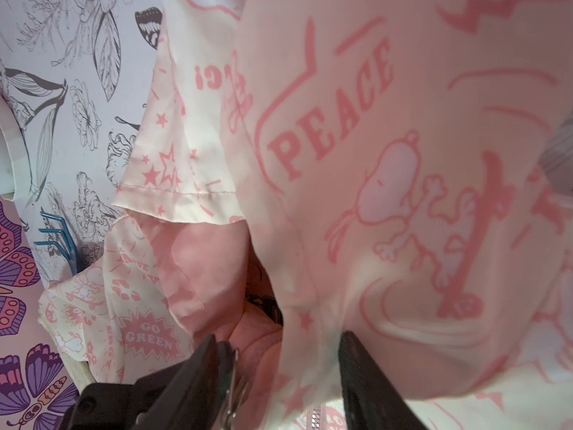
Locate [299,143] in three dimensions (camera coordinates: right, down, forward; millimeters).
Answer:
(5, -24, 87)

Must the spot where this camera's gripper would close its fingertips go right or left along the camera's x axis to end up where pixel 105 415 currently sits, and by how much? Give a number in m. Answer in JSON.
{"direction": "left", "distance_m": 0.093}

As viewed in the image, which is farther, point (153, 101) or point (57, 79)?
point (57, 79)

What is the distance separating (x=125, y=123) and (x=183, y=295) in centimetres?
17.4

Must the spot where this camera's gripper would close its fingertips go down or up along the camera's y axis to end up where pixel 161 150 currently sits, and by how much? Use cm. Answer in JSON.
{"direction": "up", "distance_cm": 8.5}

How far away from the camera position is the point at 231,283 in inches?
5.08

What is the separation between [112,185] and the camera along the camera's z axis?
25.7 centimetres

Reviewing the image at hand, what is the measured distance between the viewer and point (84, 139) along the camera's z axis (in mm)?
262

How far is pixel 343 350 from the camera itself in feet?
0.302

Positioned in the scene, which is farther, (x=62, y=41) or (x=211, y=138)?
(x=62, y=41)

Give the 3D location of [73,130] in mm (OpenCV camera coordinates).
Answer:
(-247, -91, 269)

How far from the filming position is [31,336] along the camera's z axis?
1.701 feet

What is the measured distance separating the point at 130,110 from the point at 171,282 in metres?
0.161

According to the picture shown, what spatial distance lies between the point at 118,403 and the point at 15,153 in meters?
0.412

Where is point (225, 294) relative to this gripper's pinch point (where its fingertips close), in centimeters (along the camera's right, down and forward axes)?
(-3.0, -0.9, 3.4)

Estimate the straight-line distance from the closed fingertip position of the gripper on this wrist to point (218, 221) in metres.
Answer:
0.063

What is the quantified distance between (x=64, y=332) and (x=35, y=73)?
0.339 meters

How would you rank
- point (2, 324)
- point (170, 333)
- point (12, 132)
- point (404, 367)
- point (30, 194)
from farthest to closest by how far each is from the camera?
1. point (2, 324)
2. point (30, 194)
3. point (12, 132)
4. point (170, 333)
5. point (404, 367)

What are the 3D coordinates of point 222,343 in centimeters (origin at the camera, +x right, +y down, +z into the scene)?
(-3.0, 5.5, 11.1)

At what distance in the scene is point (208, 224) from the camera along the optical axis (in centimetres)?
13.1

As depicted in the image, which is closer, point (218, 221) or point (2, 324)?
point (218, 221)

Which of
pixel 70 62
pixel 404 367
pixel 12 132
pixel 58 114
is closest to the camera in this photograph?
pixel 404 367

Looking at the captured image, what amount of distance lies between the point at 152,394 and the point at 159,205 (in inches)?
3.85

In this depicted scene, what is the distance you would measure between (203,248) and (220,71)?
0.082m

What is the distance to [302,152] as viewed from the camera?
87 millimetres

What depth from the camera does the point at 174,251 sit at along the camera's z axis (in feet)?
0.463

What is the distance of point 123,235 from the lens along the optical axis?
0.698 feet
